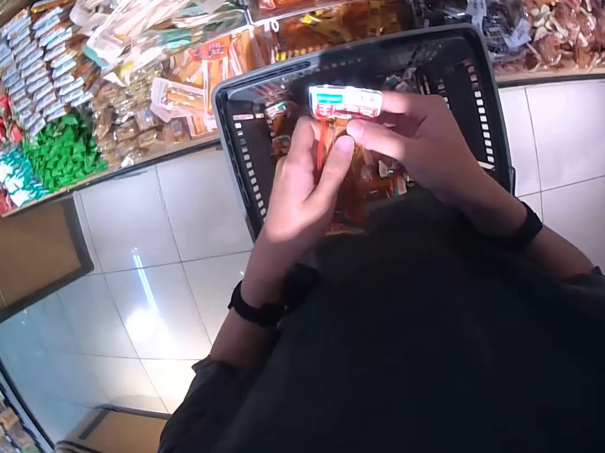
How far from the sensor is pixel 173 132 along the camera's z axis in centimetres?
81.0

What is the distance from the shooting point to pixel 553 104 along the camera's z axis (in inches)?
48.33

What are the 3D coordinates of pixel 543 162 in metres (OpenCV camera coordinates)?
(1.166, -0.295, 1.303)

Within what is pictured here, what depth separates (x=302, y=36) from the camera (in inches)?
24.43

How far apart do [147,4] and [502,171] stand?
2.225ft

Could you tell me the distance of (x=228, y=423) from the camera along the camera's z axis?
0.832 feet

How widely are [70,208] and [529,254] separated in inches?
81.87

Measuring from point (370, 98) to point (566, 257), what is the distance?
289 mm

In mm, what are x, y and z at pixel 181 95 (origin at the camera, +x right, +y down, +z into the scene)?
(-296, -313, 732)

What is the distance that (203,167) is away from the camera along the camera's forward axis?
1.37m

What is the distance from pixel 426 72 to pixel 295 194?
58.4 cm

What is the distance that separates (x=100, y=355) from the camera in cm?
201.1

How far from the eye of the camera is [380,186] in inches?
26.36

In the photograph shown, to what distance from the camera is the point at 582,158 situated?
4.138 feet

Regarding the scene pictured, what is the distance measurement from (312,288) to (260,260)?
8.3 centimetres

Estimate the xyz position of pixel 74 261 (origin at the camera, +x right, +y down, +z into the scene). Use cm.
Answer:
(-139.1, 23.3, 169.8)

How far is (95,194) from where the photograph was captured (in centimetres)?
161.5

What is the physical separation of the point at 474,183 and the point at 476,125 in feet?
1.19
